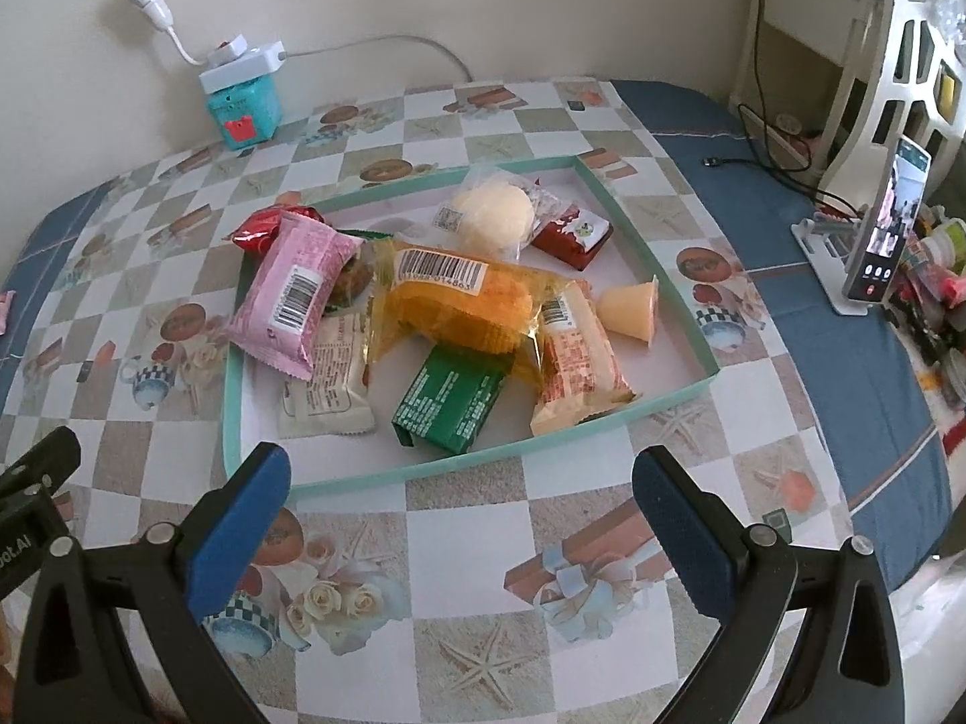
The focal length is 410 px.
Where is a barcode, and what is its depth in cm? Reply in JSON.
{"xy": [418, 265], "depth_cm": 20.7}
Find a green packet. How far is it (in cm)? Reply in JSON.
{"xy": [444, 407], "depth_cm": 21.2}
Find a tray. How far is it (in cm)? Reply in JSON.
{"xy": [668, 374], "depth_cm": 23.7}
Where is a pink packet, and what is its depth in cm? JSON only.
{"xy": [273, 326], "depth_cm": 21.9}
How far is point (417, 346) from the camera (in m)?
0.26
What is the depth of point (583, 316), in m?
0.22
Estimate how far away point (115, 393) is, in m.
0.26
